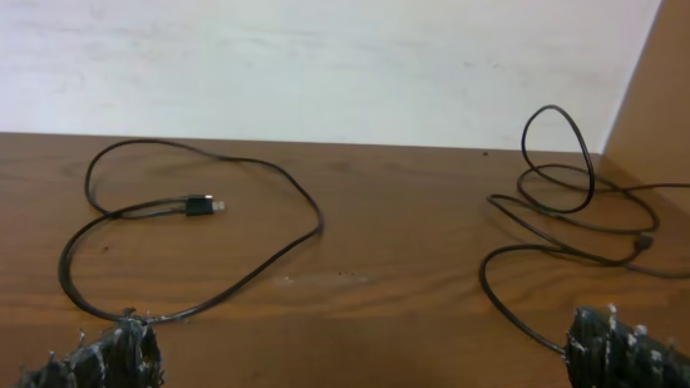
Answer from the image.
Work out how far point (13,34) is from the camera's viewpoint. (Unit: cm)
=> 51.4 cm
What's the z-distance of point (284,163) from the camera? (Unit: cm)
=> 55.2 cm
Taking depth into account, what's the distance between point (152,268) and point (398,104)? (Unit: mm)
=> 405 mm
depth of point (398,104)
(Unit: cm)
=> 60.9 cm
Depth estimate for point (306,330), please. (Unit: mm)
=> 307 mm
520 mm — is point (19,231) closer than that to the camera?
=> Yes
